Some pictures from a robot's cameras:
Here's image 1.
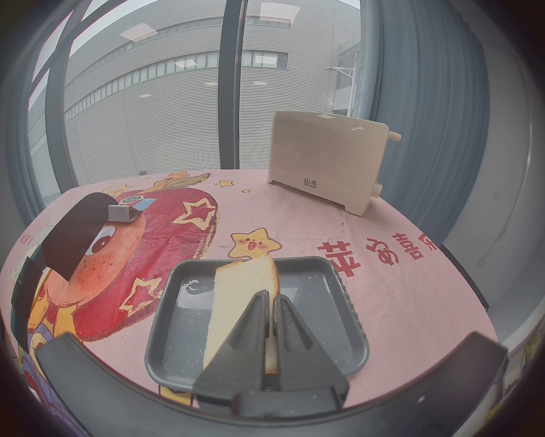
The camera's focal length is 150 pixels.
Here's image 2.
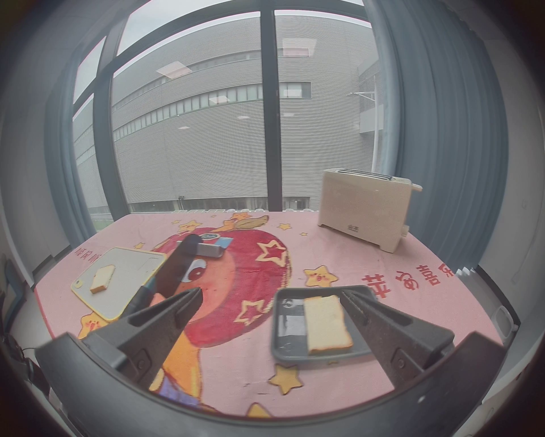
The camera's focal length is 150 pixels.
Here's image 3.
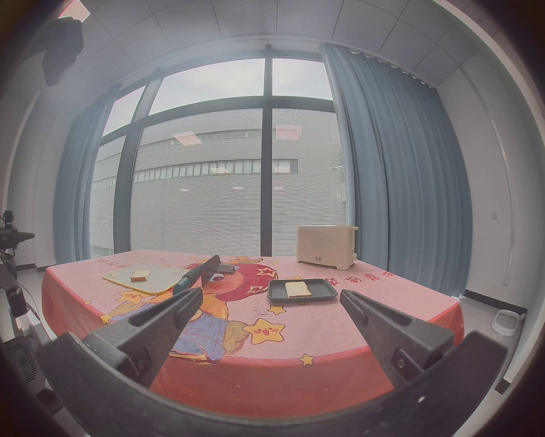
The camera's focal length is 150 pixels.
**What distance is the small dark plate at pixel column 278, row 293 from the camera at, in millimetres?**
329 millimetres

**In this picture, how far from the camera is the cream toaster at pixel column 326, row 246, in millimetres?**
534 millimetres

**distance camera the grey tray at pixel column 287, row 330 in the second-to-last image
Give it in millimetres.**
163 millimetres

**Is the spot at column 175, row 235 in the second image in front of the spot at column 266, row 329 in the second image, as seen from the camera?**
no

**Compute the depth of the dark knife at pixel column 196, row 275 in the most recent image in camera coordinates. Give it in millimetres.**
290 millimetres

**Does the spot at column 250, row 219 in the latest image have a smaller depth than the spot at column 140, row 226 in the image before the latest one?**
no

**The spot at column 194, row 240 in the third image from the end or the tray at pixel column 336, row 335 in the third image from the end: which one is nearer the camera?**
the tray at pixel column 336, row 335 in the third image from the end

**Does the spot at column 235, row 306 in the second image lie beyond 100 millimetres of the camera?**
yes

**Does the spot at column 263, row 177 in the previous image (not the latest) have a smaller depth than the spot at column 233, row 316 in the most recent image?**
no

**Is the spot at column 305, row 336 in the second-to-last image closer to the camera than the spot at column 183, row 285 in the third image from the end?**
no

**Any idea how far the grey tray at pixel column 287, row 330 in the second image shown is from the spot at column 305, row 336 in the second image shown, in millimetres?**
24 millimetres

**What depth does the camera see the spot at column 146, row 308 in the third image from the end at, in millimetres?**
95 millimetres

